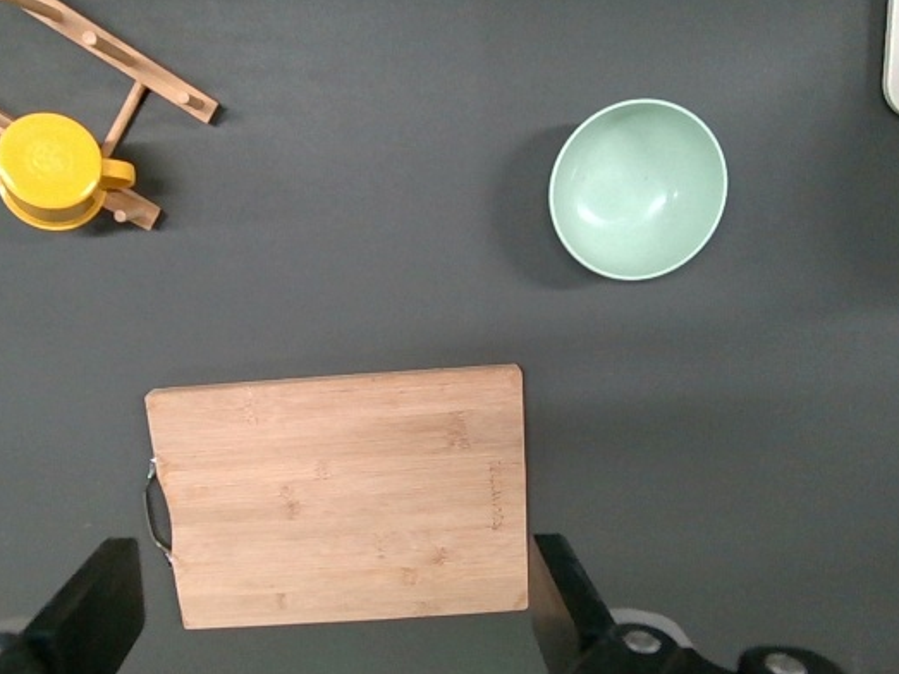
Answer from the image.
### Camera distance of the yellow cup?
45.4 cm

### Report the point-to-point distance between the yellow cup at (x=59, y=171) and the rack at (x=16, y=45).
16.1 cm

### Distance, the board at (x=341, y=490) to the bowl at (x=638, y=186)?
36.5 cm

